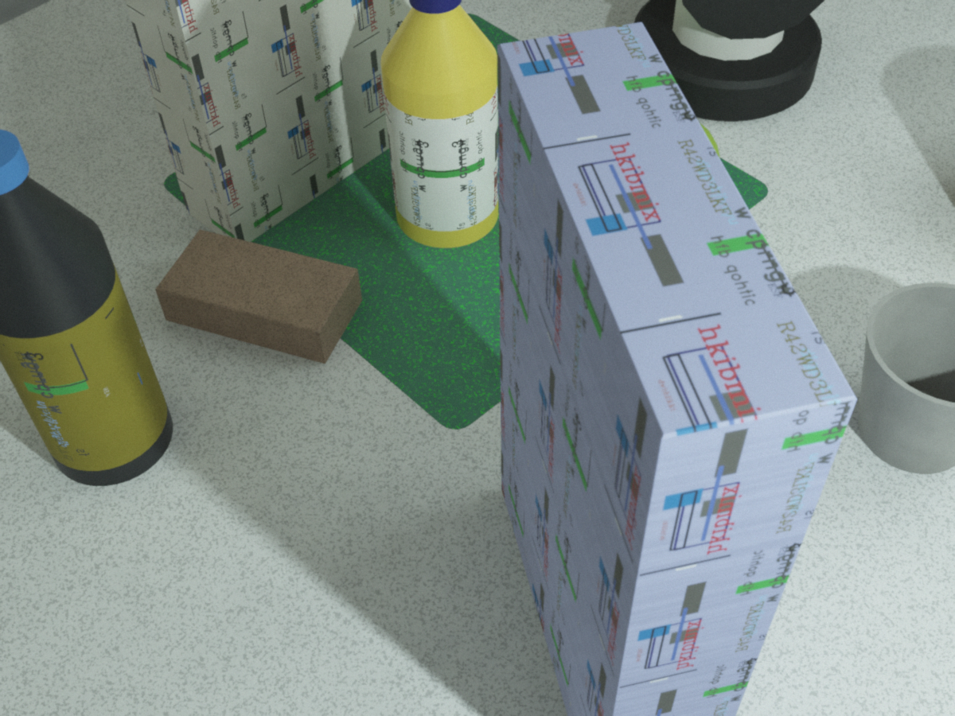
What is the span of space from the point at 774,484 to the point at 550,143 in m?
0.13

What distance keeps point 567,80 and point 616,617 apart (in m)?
0.18

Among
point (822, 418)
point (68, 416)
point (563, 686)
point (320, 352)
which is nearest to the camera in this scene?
point (822, 418)

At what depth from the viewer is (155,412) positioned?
616mm

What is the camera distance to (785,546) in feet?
1.15

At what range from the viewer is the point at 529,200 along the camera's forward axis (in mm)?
395

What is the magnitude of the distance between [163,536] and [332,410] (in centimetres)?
11.7

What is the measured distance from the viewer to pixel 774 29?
2.514 ft

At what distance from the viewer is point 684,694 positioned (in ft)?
1.39

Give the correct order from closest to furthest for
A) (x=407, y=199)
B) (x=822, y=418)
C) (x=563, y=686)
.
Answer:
(x=822, y=418), (x=563, y=686), (x=407, y=199)

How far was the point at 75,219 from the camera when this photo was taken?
0.53 metres

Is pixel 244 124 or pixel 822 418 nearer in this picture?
pixel 822 418

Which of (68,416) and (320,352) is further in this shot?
(320,352)

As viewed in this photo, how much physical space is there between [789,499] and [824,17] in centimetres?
67.5

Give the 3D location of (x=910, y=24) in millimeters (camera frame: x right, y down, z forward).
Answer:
(340, -262, 889)

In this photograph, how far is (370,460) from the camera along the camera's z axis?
2.071 feet

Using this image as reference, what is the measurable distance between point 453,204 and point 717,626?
0.39m

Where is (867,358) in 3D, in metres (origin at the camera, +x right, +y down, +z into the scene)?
(0.203, 0.000, 0.590)

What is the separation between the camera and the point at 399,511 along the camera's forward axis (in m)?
0.61

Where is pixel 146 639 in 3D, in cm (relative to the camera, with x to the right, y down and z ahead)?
(-16.5, 14.0, 56.4)

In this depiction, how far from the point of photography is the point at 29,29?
91.0cm

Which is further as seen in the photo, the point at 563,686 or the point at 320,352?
the point at 320,352

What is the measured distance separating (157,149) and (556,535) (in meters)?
0.48
